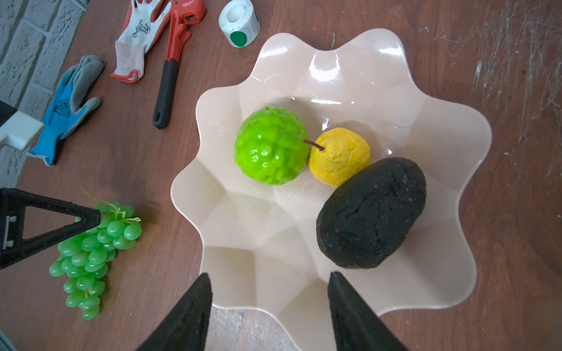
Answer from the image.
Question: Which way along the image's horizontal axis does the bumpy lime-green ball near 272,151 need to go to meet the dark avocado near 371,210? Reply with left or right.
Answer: right

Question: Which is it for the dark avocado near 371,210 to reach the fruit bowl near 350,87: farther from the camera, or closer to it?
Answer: farther

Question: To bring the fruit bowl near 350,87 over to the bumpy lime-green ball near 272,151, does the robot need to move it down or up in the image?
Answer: down

